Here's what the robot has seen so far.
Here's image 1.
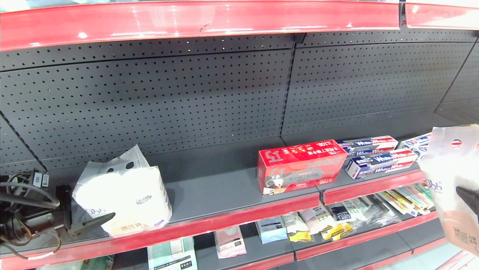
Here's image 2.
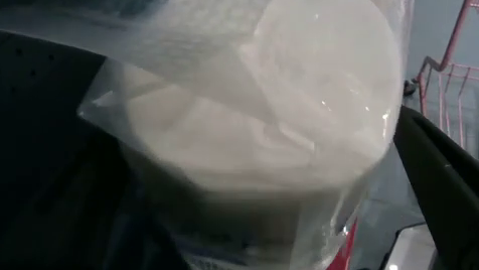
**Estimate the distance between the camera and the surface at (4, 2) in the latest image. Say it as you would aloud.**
eleven inches

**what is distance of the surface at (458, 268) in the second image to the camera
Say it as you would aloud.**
three inches

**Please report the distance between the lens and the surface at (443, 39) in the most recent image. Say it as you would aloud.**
sixty-six inches

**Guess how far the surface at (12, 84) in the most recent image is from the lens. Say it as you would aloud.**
twelve inches

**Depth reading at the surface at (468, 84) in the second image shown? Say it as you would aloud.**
fifty-eight inches

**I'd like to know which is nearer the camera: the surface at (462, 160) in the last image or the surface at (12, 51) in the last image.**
the surface at (462, 160) in the last image

